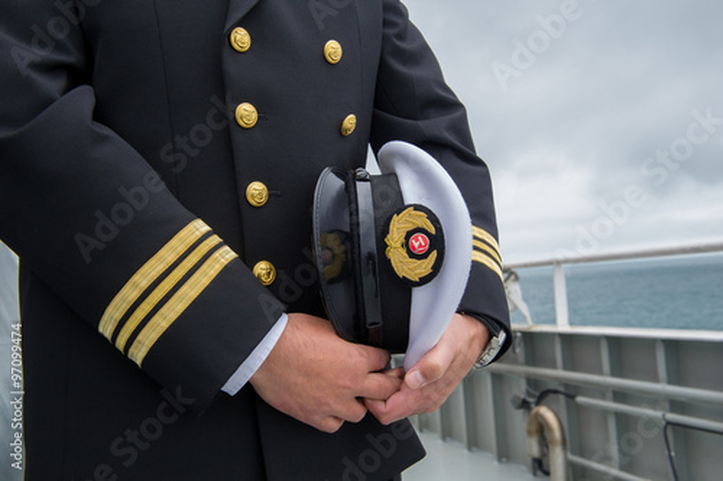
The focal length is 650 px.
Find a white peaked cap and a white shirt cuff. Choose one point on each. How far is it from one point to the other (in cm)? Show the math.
White peaked cap: at (456, 241), depth: about 59.0 cm
White shirt cuff: at (255, 357), depth: about 54.3 cm
Difference across the image: about 19.9 cm
Depth difference = 59.0 - 54.3 = 4.7 cm
Straight-line distance = sqrt(difference across the image^2 + depth difference^2) = sqrt(19.9^2 + 4.7^2) = 20.4 cm
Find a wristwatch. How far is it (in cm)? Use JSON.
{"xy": [492, 343], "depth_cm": 67.7}
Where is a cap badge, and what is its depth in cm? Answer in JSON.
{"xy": [414, 244], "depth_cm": 57.1}
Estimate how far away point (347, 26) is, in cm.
69.8
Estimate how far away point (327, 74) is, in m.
0.667
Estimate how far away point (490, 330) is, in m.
0.655
